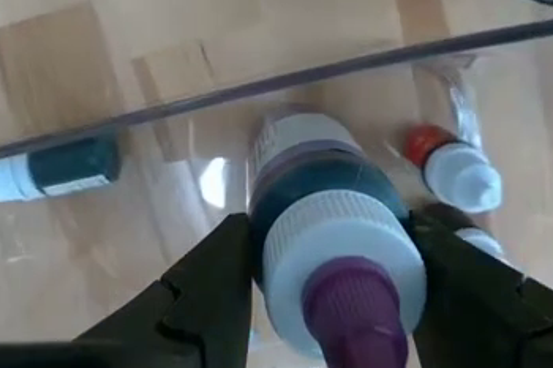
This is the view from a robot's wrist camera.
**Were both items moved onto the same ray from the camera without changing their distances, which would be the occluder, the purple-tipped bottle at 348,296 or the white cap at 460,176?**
the purple-tipped bottle

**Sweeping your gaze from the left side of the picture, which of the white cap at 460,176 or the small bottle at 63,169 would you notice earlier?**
the small bottle

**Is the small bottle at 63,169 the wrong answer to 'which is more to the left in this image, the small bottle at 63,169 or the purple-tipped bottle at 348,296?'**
no

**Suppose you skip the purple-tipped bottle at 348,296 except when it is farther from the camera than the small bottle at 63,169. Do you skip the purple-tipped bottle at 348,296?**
yes

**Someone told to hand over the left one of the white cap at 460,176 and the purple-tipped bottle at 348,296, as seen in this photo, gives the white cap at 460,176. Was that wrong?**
yes

